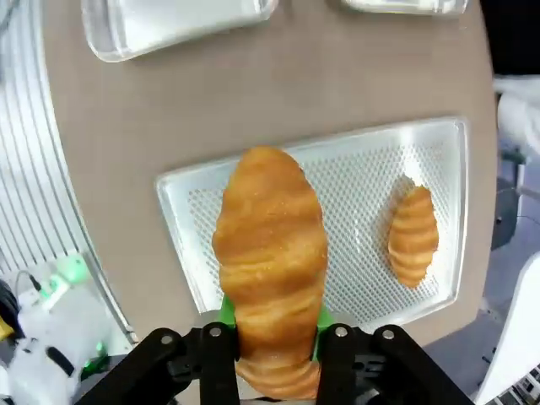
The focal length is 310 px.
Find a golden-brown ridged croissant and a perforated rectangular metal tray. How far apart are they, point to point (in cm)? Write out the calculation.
Golden-brown ridged croissant: at (270, 245), depth ≈ 10.4 cm
Perforated rectangular metal tray: at (354, 169), depth ≈ 35.9 cm
Offset in the image plane ≈ 11.8 cm
Depth offset = 35.9 − 10.4 = 25.5 cm
Total distance = √(offset in the image plane² + depth offset²) = √(11.8² + 25.5²) = 28.1 cm
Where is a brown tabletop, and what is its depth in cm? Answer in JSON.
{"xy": [253, 84], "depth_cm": 31.5}
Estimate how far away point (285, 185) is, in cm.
10.8
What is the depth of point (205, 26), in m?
0.234
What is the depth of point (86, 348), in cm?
43.3
